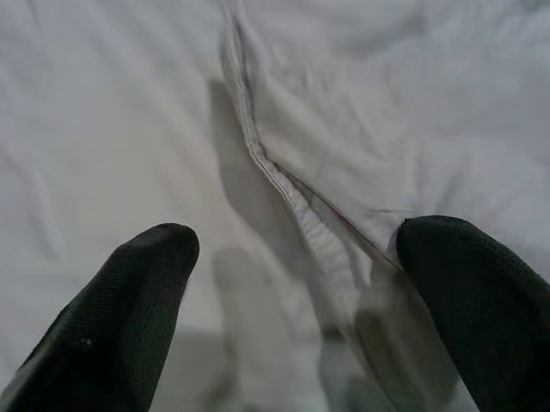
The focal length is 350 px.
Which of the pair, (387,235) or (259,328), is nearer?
(387,235)

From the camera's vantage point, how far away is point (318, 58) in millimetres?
163

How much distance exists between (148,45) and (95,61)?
0.025m

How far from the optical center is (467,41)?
0.577 ft

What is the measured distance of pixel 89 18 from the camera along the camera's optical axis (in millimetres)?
169

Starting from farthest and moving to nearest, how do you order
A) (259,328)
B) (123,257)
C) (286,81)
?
(286,81), (259,328), (123,257)

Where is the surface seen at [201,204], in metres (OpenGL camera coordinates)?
(-0.032, 0.001, -0.144)

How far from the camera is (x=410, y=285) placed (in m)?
0.102

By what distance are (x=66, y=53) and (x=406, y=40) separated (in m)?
0.165

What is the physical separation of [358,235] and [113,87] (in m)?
0.130

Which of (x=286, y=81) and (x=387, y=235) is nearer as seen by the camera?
(x=387, y=235)

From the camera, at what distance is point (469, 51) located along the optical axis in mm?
173

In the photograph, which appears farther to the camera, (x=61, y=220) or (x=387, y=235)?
(x=61, y=220)

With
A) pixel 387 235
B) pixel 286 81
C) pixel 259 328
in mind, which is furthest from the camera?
pixel 286 81

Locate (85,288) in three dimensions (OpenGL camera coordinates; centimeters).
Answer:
(-3.7, -1.6, -6.6)

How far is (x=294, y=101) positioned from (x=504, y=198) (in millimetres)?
89

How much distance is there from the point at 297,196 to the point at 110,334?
0.083 meters

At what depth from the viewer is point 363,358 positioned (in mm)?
112

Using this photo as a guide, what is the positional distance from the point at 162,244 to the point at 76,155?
9.0cm

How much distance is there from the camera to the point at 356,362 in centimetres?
12.2

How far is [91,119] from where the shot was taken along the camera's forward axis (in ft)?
0.501

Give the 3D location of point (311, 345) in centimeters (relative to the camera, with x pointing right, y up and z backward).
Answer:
(1.2, -5.1, -12.7)

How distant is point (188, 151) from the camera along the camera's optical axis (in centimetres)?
15.1
